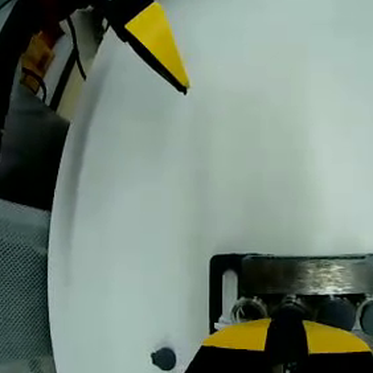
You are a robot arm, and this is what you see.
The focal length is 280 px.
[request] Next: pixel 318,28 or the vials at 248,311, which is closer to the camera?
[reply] vials at 248,311
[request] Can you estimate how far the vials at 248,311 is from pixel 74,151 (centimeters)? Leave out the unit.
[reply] 23.6
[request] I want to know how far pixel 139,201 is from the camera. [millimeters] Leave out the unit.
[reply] 237
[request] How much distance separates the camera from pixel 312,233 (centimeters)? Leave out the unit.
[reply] 18.0
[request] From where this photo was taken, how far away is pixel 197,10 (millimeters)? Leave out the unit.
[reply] 284
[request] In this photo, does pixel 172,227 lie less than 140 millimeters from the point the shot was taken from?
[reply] No.
